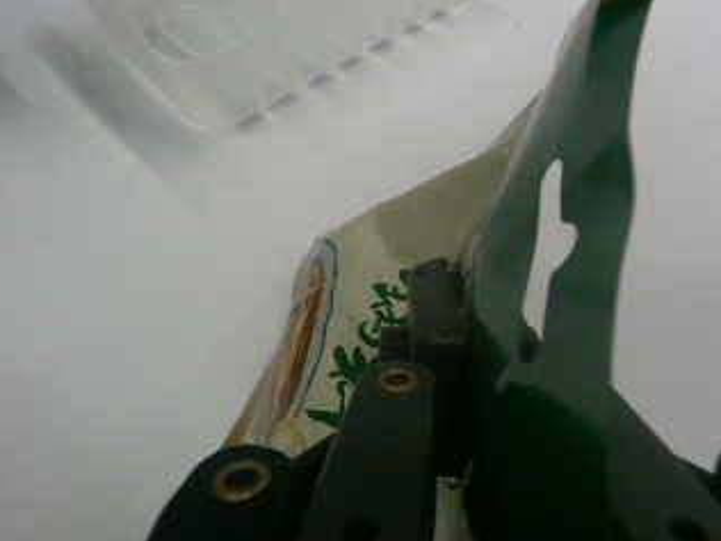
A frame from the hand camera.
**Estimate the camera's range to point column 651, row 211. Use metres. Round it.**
0.23 m

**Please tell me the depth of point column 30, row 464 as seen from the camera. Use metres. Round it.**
0.20 m

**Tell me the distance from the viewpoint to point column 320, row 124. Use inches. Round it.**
11 in

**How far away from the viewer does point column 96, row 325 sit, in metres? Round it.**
0.23 m

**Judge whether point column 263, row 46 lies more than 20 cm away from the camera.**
yes

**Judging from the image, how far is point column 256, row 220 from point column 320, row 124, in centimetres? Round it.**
7 cm

